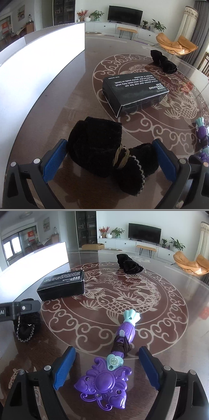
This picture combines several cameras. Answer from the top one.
Operator: Estimate the camera's range to the black printed cardboard box @ 134,91. In centimetres, please.
Robot: About 14.0 cm.
Operator: whether the surface at 133,29 is farther from the viewer than the surface at 47,117
Write 1 for yes and 0 for no.
Robot: 1
Operator: distance camera the surface at 156,145
In centimetres, please.
Robot: About 9.1 cm.
Operator: Estimate, in the real 3D scene, the distance from the black printed cardboard box @ 134,91 to the surface at 156,145. In centimetres, please.
Robot: About 8.1 cm.
